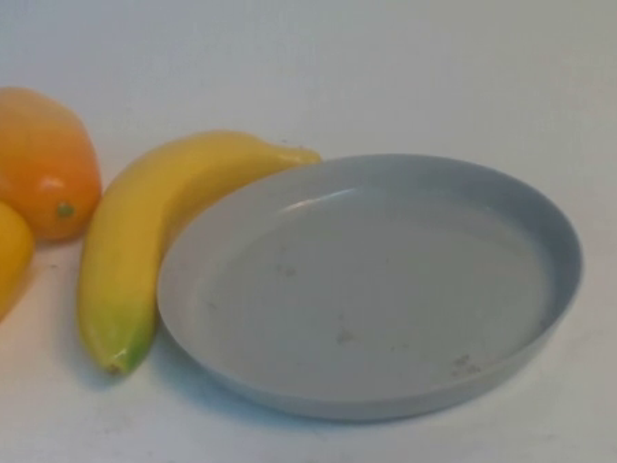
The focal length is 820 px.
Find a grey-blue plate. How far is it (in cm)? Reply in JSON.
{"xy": [382, 403], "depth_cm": 29.9}
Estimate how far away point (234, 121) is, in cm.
50.9
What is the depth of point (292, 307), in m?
0.361
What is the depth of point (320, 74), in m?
0.561
